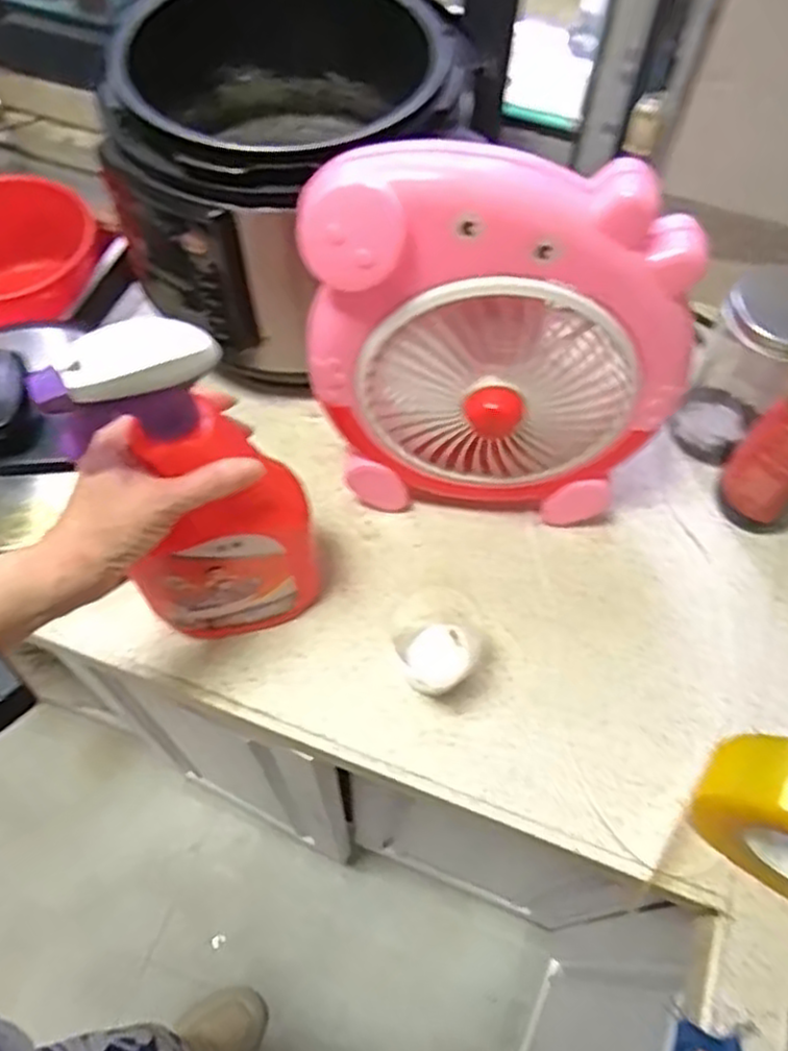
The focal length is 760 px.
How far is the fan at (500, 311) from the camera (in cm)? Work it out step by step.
Edge pixels: (305, 334), (694, 334)
Physical size ≈ 26.8 cm
Size in the image = 694 - 305 = 389 px
Depth = focal length · physical size / size in the image = 760 · 26.8 / 389 = 52.4 cm
